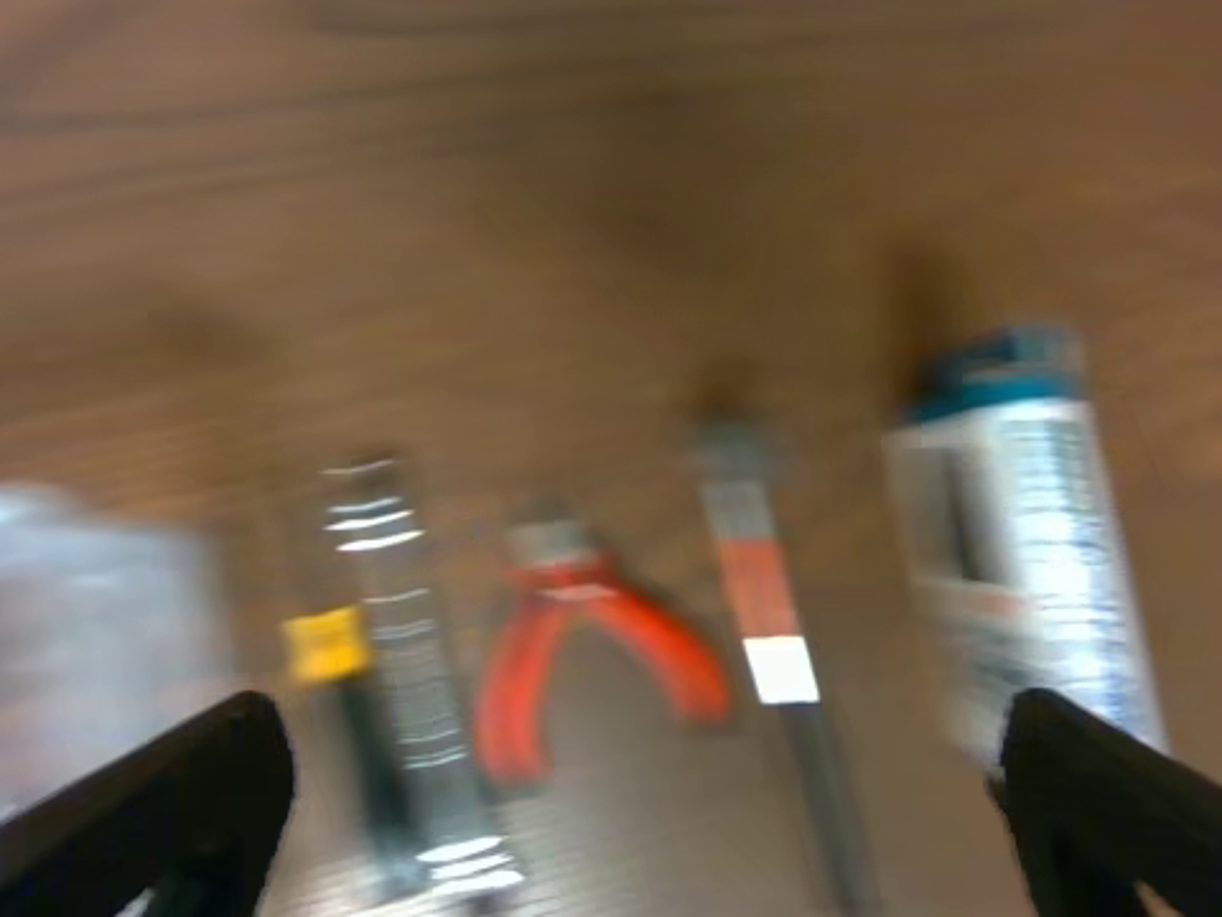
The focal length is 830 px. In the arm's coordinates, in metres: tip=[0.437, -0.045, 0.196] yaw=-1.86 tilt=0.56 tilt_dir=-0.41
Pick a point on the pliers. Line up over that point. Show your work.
Pliers: pixel (571, 584)
Spot straight below the gripper: (589, 622)
Error right in the image: about -0.007 m
Error up in the image: about 0.014 m
Image right, in the arm's axes = (cos(yaw), sin(yaw)) = (cos(-1.86), sin(-1.86)) = (-0.285, -0.958)
Image up, in the arm's axes = (-sin(yaw), cos(yaw)) = (0.958, -0.285)
Move = error right * image right + error up * image up = -0.007 * (-0.285, -0.958) + 0.014 * (0.958, -0.285) = (0.015, 0.003) m
Goal = tip + move = (0.437, -0.045) + (0.015, 0.003) = (0.452, -0.042) m
Distance to move = sqrt(0.015^2 + 0.003^2) = 0.015 m
Lined up already (within 0.02 m)? 0.015 < 0.02, so yes
